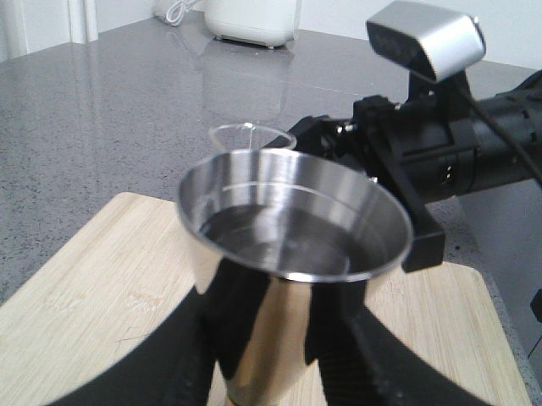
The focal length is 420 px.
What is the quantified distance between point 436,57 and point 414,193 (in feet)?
0.206

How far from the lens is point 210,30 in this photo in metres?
0.931

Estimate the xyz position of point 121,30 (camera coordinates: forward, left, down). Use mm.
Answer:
(891, 317, -331)

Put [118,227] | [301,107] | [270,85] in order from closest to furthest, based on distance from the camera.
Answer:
[118,227] < [301,107] < [270,85]

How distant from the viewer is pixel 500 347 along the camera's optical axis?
0.241 m

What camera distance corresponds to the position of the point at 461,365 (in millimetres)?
227

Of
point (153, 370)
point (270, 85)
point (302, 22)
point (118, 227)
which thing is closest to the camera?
point (153, 370)

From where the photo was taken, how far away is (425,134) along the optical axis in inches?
9.05

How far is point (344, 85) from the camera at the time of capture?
0.758 m

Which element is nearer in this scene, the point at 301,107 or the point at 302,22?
the point at 301,107

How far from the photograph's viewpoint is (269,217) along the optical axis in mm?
106

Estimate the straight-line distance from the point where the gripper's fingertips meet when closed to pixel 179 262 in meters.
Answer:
0.164

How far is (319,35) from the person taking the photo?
46.54 inches

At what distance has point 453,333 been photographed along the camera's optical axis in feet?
0.808

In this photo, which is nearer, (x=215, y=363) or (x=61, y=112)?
(x=215, y=363)

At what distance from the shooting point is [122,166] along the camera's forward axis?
0.400 meters

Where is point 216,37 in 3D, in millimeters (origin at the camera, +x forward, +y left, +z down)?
(952, 125, -337)

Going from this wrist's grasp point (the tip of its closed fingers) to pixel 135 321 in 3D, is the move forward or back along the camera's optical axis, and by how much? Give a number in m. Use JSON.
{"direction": "forward", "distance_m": 0.108}

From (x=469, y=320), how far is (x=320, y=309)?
22.5 cm

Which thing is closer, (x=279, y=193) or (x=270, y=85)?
(x=279, y=193)

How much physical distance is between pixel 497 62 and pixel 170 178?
1094 mm

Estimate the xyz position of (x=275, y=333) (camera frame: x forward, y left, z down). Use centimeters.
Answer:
(7.7, -0.1, 2.7)

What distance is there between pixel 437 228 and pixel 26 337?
0.660ft

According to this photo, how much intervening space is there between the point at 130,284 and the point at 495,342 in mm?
215

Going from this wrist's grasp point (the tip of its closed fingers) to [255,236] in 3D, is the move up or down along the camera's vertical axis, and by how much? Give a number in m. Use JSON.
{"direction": "up", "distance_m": 0.020}

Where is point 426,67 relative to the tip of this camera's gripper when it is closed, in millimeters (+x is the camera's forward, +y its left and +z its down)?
(81, -73, -89)

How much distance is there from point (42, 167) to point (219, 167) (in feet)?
1.125
